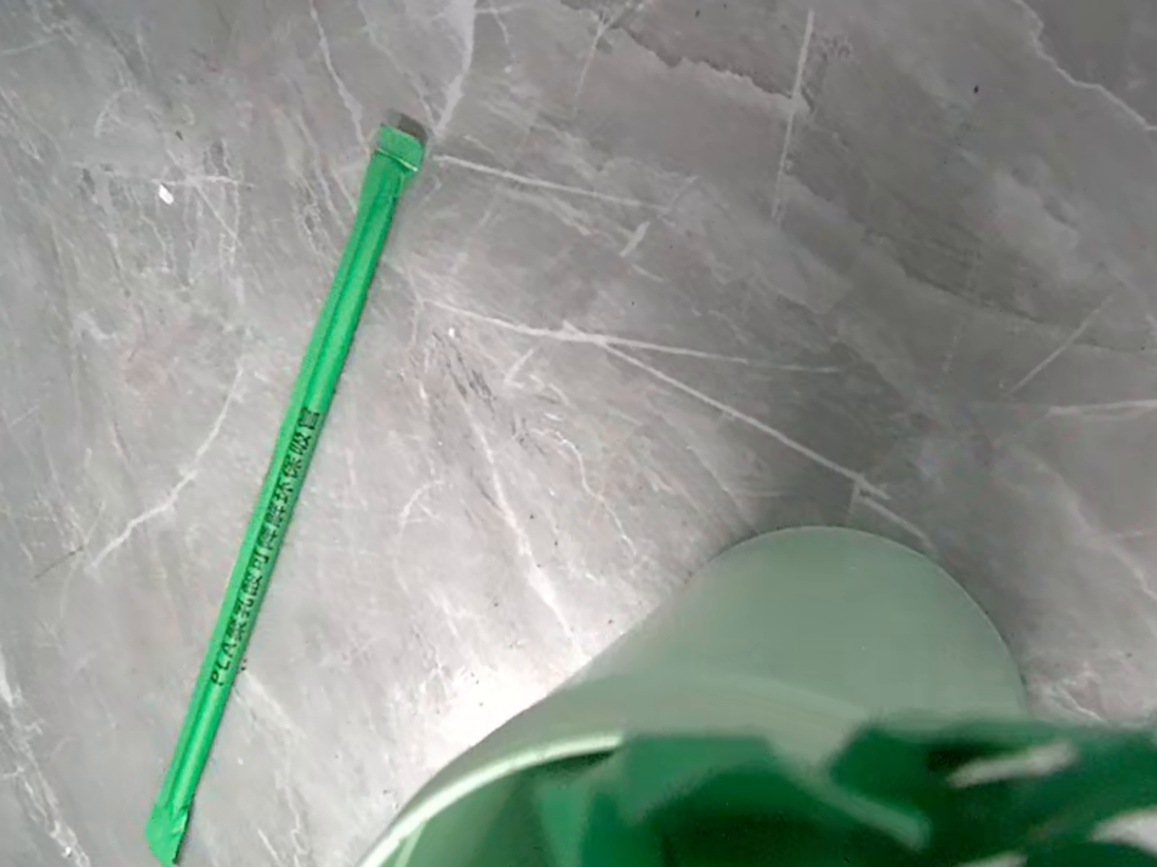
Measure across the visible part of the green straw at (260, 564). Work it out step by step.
Physical size ≈ 23.3 cm
Opposite edges: (162, 861), (404, 131)
Apparent size = √((404 − 162)² + (861 − 131)²) = 769 px
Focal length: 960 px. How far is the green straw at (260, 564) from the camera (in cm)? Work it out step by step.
Depth = focal length × physical size ÷ apparent size = 960 × 23.3 ÷ 769 = 29.1 cm
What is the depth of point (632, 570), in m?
0.269
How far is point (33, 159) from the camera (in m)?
0.313
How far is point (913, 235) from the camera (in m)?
0.242
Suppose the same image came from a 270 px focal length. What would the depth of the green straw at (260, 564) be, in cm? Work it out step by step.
Depth = focal length × physical size ÷ apparent size = 270 × 23.3 ÷ 769 = 8.2 cm
